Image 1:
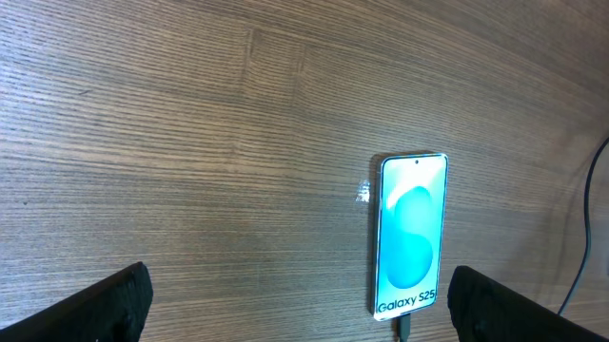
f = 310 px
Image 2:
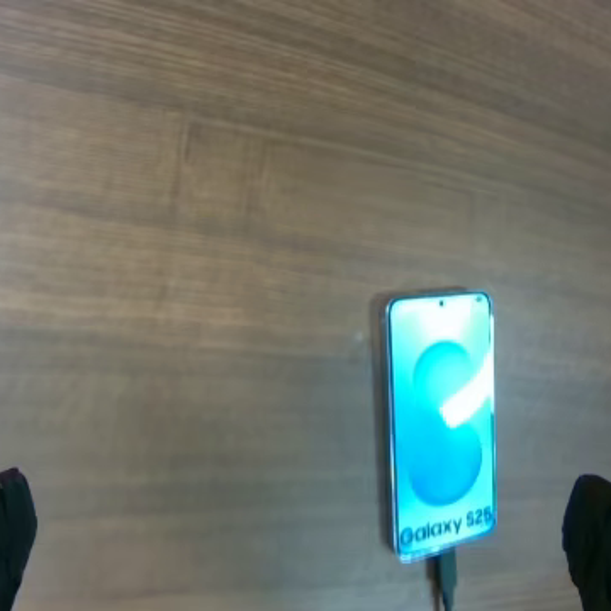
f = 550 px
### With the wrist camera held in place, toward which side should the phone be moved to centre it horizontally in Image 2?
Left.

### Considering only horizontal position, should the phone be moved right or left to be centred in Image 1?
Left.

